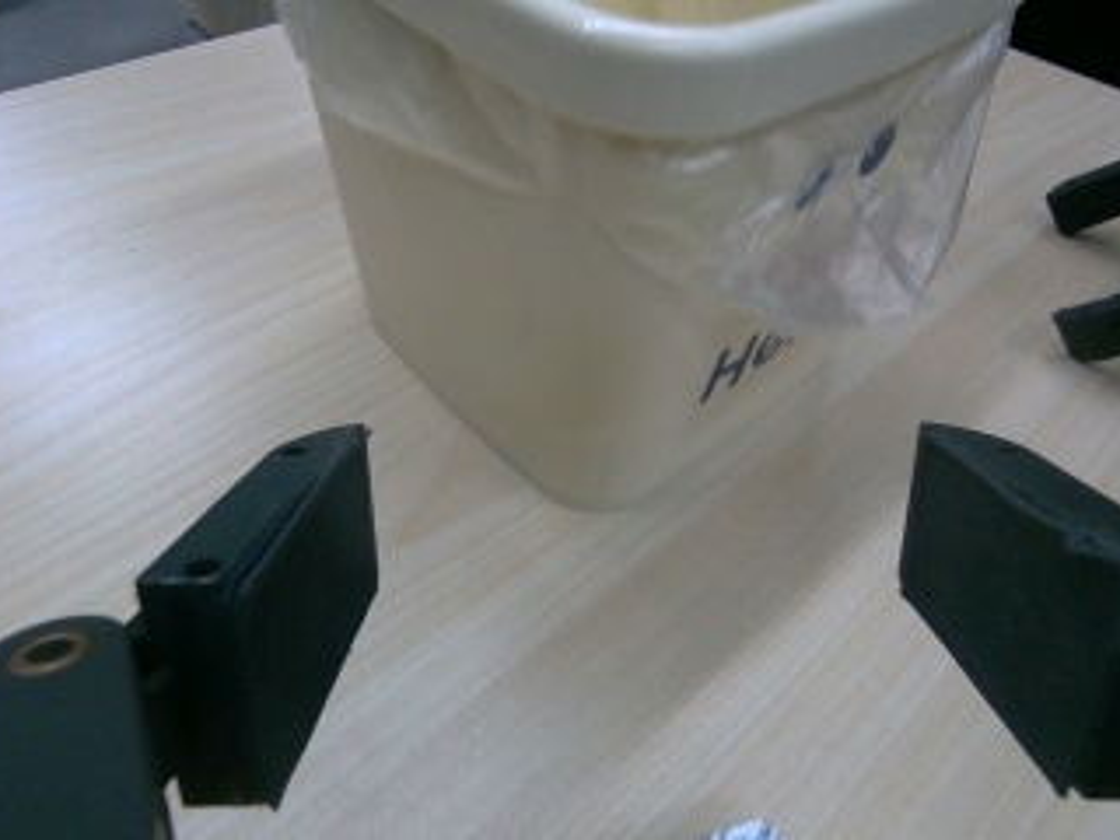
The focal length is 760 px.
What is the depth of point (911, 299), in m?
0.190
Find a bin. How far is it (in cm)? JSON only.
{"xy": [652, 180], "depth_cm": 13.8}
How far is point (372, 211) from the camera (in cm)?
22.6
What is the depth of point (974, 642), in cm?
8.5
